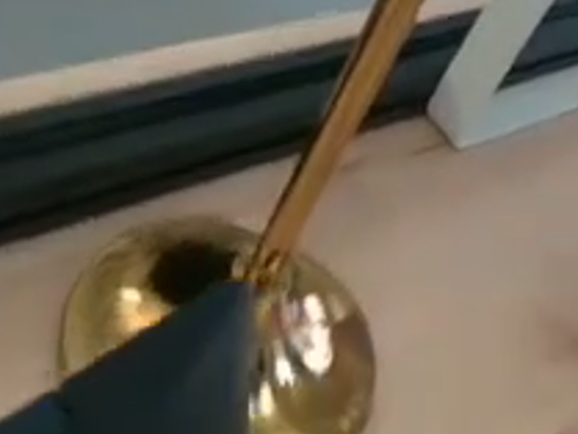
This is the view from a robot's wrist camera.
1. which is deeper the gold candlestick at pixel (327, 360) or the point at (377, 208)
the point at (377, 208)
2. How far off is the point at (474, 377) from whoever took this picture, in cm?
roughly 21.6 cm
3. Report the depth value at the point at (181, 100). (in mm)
roughly 223 mm
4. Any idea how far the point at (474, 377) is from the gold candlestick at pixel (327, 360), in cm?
roughly 4.3 cm
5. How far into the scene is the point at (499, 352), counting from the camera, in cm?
roughly 22.4 cm
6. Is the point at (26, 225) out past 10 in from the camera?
no
